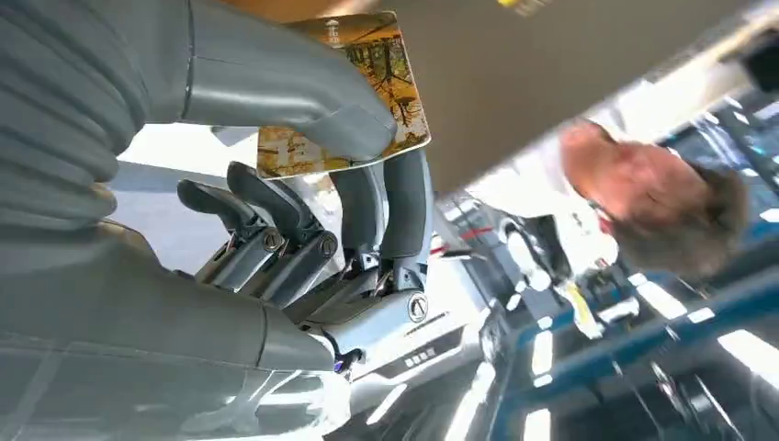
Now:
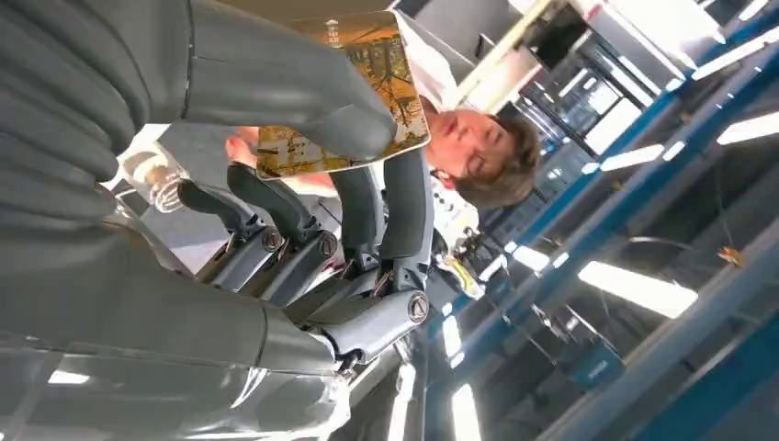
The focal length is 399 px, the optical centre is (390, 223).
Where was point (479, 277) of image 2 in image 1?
[599, 314]
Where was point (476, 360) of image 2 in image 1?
[564, 388]
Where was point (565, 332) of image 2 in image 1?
[687, 406]
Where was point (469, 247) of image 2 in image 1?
[596, 280]
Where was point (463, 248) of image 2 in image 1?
[588, 279]
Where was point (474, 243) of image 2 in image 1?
[604, 278]
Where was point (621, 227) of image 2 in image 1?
out of view
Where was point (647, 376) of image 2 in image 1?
out of view
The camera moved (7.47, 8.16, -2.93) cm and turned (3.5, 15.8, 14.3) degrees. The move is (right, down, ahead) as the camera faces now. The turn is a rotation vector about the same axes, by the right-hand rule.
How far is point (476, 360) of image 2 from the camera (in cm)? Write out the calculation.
In image 1: (564, 388)
Lens distortion: small
With the camera's turn undone = (564, 388) rotated by (-3.5, -15.8, -14.3) degrees = (483, 369)
Shift in y = 369 − 360 = 9 px, too small to triangulate
Estimated depth ≈ 414.9 cm
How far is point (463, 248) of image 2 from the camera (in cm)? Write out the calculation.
In image 1: (588, 279)
Lens distortion: small
With the camera's turn undone = (588, 279) rotated by (-3.5, -15.8, -14.3) degrees = (476, 264)
Shift in y = 264 − 248 = 16 px
Pixels from centre = 264 − 223 = 41 px
Depth = (focal length × move down − pixels from centre × move ahead) / shift = (399 × 8.16 − 41 × (-2.93)) / 16 = (3255.84 − (-120.13)) / 16 = 3375.97 / 16 = 211.0 cm
